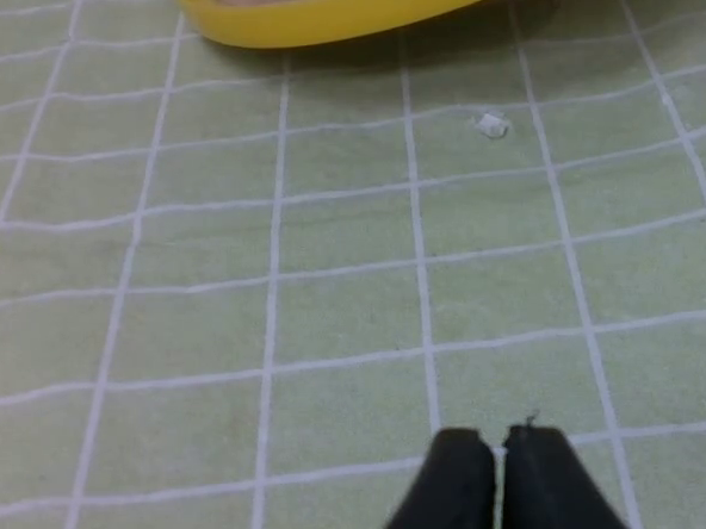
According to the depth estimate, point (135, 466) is 12 inches from the camera.
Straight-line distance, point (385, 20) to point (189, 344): 5 inches.
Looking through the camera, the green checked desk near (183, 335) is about 13 inches away.
